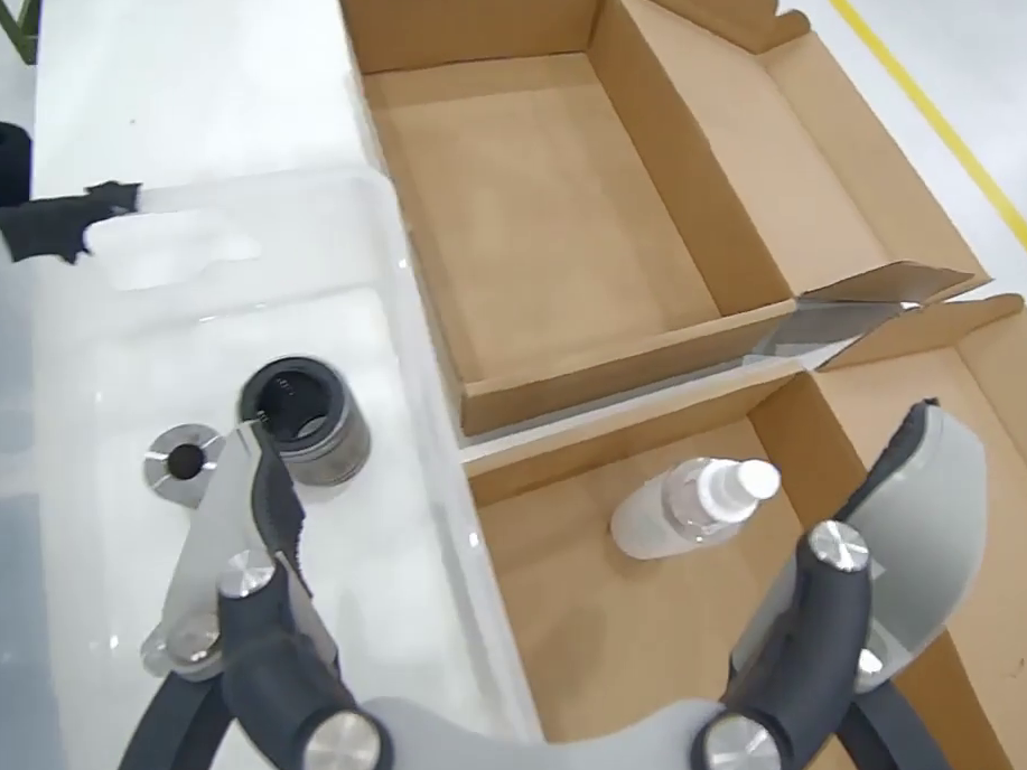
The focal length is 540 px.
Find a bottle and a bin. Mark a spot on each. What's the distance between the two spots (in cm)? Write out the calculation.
Bottle: pixel (693, 507), depth ≈ 22.0 cm
Bin: pixel (12, 489), depth ≈ 23.4 cm
Difference across the image ≈ 30.9 cm
Depth difference = 23.4 − 22.0 = 1.4 cm
Total distance = √(difference across the image² + depth difference²) = √(30.9² + 1.4²) = 30.9 cm
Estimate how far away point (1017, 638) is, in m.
0.284
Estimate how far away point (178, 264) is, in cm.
28.3
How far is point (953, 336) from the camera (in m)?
0.383
